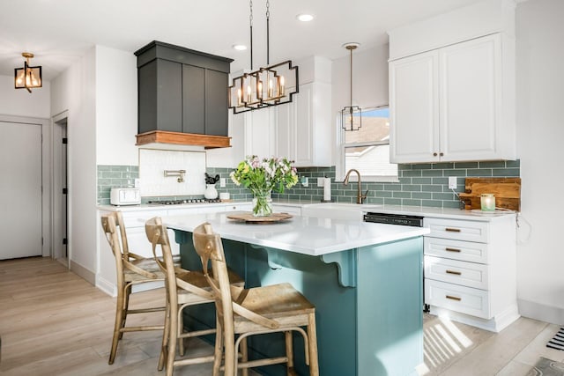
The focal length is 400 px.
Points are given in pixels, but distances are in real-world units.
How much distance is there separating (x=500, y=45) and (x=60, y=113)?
5601 mm

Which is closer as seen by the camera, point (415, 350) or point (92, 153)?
point (415, 350)

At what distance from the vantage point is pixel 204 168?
18.4 feet

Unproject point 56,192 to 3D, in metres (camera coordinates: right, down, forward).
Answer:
(-3.56, 0.07, 6.32)

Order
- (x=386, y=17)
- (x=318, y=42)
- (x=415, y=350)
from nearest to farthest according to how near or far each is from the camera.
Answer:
1. (x=415, y=350)
2. (x=386, y=17)
3. (x=318, y=42)

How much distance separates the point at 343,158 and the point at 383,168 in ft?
2.10

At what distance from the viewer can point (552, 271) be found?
132 inches

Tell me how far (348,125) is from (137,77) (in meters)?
2.69

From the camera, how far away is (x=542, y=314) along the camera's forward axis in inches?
133

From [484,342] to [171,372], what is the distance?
2227 millimetres

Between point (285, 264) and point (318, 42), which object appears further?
point (318, 42)

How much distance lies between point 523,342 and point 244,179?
7.75 feet

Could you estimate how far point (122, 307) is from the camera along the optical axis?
106 inches

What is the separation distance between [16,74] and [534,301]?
5.85 metres

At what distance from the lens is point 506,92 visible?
135 inches

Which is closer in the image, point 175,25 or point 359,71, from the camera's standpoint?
point 175,25

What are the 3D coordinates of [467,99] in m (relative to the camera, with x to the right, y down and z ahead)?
(1.65, -0.79, 3.57)

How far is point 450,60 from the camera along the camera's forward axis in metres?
3.66

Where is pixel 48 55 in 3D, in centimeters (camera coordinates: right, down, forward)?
(-288, -163, 494)

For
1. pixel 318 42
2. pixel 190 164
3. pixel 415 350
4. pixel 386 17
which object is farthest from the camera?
pixel 190 164

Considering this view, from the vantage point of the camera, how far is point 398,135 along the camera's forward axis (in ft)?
13.5

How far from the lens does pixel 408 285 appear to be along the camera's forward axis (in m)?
2.34

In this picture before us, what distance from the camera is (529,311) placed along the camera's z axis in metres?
3.45
